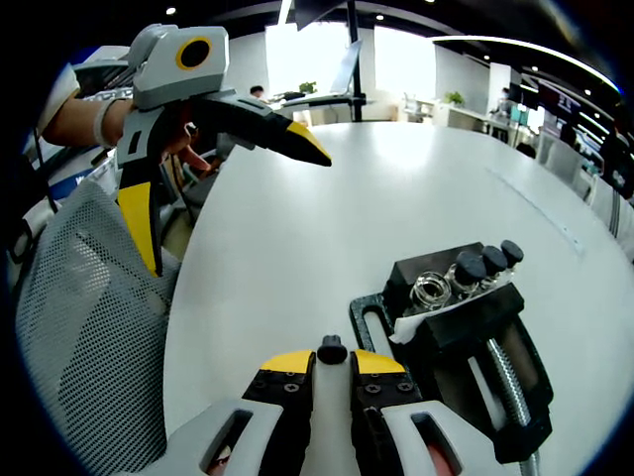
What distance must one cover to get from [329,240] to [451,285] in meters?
0.129

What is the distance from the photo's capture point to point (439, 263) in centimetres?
12.2

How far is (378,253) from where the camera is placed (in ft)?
0.631

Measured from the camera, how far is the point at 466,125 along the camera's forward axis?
2.490 meters

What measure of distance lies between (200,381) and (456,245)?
263mm

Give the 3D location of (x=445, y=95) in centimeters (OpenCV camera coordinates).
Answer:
(229.7, -299.5, 273.2)

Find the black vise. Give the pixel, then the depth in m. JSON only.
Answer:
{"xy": [466, 332], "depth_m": 0.088}

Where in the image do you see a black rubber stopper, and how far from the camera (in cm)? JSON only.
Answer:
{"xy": [331, 350], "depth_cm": 12.0}

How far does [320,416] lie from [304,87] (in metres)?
3.790

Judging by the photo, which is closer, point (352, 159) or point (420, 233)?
point (420, 233)

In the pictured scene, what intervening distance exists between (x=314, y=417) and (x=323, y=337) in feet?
0.188

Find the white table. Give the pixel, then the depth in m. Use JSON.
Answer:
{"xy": [296, 238], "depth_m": 0.215}

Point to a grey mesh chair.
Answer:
(79, 297)

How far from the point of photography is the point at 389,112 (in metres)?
3.663

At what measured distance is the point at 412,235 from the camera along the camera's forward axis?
0.207 metres

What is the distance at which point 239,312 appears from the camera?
6.11 inches

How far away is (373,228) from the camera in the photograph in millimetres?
218

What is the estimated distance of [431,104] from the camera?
2.860 m

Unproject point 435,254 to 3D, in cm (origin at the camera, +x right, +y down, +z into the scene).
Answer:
(7.4, 0.2, 13.0)

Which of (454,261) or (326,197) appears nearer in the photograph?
(454,261)

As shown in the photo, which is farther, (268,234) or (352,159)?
(352,159)
